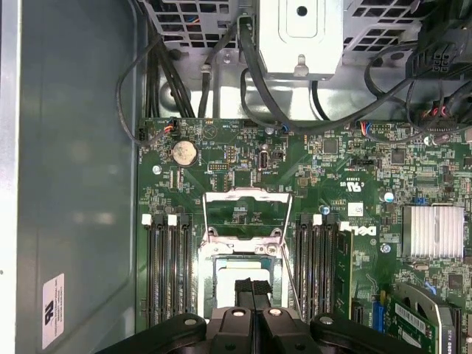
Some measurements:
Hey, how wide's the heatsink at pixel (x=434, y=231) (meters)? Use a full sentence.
The real-world width of the heatsink at pixel (x=434, y=231) is close to 0.049 m.

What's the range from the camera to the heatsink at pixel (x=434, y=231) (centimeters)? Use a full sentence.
The heatsink at pixel (x=434, y=231) is at a depth of 23.9 cm.

